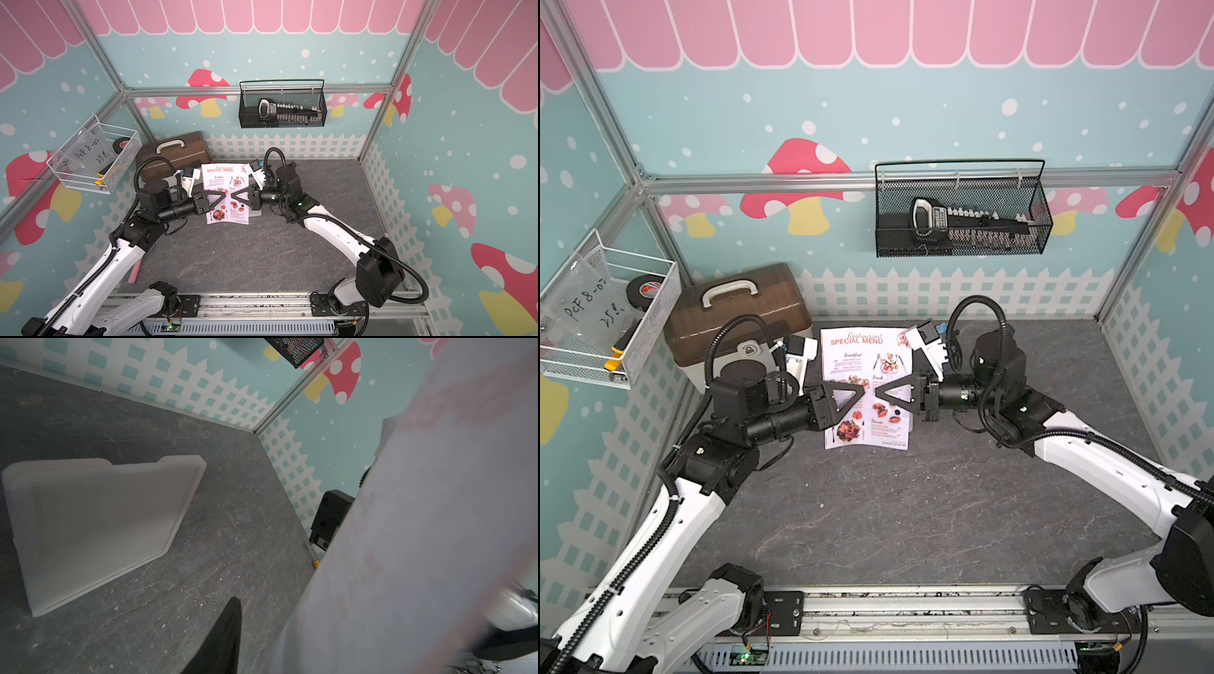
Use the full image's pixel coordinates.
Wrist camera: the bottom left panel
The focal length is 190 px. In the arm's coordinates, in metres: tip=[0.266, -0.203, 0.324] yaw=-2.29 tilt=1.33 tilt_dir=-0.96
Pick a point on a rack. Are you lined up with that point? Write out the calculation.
Rack: at (95, 530)
Going straight down, the gripper lands at: (108, 661)
Error right in the picture ≈ -0.091 m
Error up in the picture ≈ 0.095 m
Picture right, in the arm's axes = (cos(yaw), sin(yaw)) = (cos(-2.29), sin(-2.29)) = (-0.659, -0.752)
Picture up, in the arm's axes = (-sin(yaw), cos(yaw)) = (0.752, -0.659)
Move = error right × picture right + error up × picture up = -0.091 × (-0.659, -0.752) + 0.095 × (0.752, -0.659) = (0.131, 0.006) m
New position = tip + move = (0.266, -0.203) + (0.131, 0.006) = (0.397, -0.197) m
Length of the move = √(0.131² + 0.006²) = 0.131 m
Lined up (within 0.02 m)? 0.131 ≥ 0.02, so no
